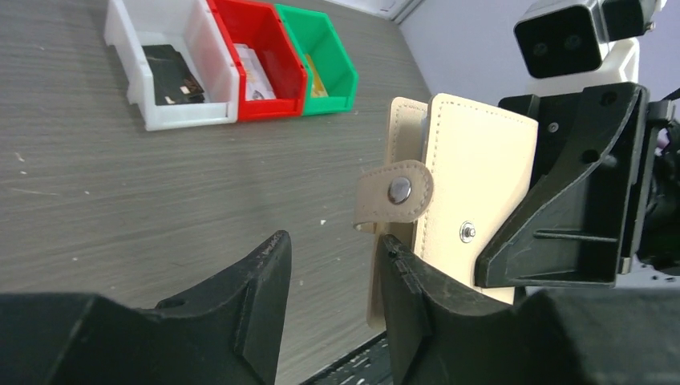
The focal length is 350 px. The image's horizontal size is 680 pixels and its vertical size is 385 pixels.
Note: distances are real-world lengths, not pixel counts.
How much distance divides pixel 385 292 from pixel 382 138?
632 mm

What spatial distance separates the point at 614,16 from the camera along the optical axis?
0.178 meters

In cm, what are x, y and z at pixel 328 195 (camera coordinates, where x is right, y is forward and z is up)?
(-1.9, 57.8, -0.1)

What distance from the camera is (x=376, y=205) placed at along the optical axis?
137mm

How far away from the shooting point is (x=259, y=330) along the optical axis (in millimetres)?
89

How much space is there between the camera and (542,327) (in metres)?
0.035

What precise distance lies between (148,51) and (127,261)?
11.40 inches

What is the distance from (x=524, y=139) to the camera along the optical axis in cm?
15.2

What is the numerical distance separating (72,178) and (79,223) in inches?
2.02

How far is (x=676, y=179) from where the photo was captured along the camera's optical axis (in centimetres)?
22.2

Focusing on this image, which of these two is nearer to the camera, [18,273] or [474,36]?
[18,273]

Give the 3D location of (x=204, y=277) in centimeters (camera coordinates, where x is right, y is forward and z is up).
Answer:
(-16.1, 41.1, -9.8)

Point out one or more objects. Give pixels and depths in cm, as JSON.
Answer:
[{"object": "pale card", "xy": [255, 76], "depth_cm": 57.3}]

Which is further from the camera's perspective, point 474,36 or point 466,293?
point 474,36

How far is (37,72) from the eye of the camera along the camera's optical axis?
38.6 cm

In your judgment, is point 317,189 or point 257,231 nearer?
point 257,231

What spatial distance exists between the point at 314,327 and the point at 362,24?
735 mm

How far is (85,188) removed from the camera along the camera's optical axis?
371 mm
